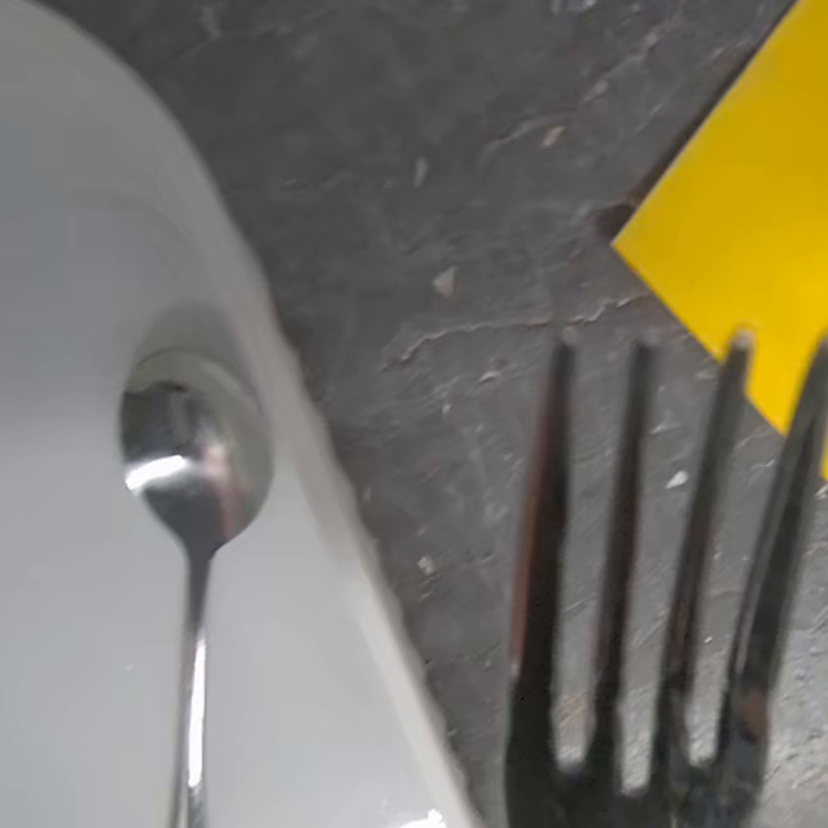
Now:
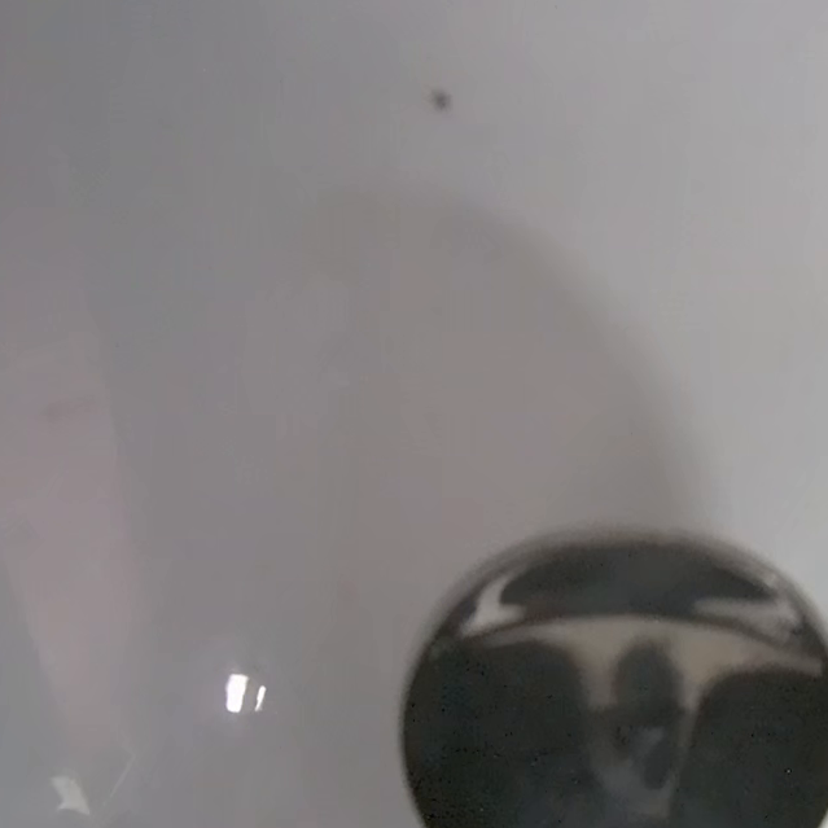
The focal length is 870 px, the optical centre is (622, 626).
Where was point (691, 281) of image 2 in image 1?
[92, 353]
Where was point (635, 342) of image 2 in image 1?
[84, 378]
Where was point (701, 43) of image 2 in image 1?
[62, 286]
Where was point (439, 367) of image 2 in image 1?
[25, 407]
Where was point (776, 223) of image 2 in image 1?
[110, 327]
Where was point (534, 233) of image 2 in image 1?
[38, 355]
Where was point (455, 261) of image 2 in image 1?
[17, 372]
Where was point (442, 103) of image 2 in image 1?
out of view
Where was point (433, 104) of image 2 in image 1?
out of view
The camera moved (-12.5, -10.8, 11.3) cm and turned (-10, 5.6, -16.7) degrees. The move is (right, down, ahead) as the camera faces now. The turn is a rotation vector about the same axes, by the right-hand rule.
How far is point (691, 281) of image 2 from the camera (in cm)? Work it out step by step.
Match in image 1: (92, 353)
Lens distortion: small, but non-square pixels can throw off triangulation
Depth ≈ 6.9 cm
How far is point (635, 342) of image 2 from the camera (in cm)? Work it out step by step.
Match in image 1: (84, 378)
Lens distortion: small, but non-square pixels can throw off triangulation
Depth ≈ 7.0 cm
